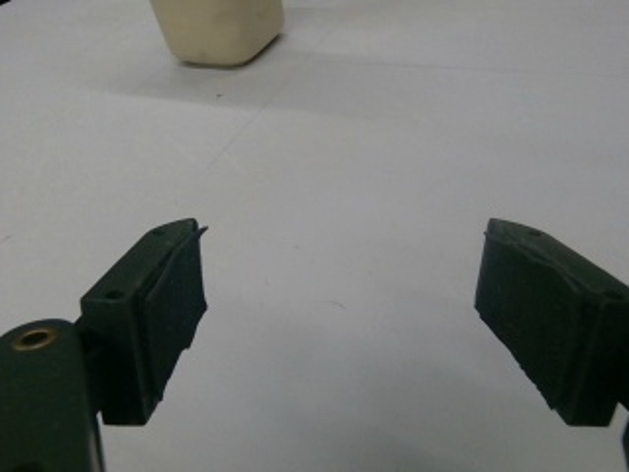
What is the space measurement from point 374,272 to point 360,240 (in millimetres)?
19

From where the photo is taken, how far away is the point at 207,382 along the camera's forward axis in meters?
0.154

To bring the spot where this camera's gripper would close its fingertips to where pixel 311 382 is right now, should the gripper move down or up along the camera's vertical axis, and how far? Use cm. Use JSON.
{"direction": "down", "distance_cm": 4.5}

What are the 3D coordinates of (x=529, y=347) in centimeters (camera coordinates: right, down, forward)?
(4.1, 2.1, 8.3)

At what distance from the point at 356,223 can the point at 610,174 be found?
119 mm

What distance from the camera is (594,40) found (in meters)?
0.284

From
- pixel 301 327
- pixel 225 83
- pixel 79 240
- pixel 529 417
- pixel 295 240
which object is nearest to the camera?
pixel 529 417

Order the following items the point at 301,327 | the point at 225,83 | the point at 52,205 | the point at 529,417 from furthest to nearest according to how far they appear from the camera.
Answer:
the point at 225,83, the point at 52,205, the point at 301,327, the point at 529,417

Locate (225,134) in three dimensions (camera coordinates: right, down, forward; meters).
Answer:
(-0.056, -0.064, 0.268)

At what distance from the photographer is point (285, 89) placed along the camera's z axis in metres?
0.297

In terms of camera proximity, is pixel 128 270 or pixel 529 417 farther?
pixel 529 417

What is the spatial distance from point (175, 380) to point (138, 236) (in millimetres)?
86

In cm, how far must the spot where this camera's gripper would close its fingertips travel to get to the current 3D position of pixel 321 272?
7.0

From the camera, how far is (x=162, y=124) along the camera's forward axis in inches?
11.34

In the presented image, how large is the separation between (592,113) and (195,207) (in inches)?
8.57

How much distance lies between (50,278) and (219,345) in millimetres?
100

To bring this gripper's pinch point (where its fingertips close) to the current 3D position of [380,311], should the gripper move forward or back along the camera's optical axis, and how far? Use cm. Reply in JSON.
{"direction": "forward", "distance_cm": 5.3}

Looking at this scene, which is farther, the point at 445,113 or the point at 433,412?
the point at 445,113

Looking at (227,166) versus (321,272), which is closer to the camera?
(321,272)

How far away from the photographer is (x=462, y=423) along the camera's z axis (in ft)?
0.438

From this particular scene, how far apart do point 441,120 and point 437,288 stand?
0.117 m

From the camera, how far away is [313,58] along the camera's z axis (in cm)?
32.6

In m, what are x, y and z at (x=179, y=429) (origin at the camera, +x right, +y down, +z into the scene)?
(-0.046, 0.066, 0.144)

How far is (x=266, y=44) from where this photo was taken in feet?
1.107

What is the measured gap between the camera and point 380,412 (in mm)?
139

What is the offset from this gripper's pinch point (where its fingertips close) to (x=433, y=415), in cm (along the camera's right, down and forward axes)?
(3.1, 5.1, 2.4)

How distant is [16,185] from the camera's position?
26.1 cm
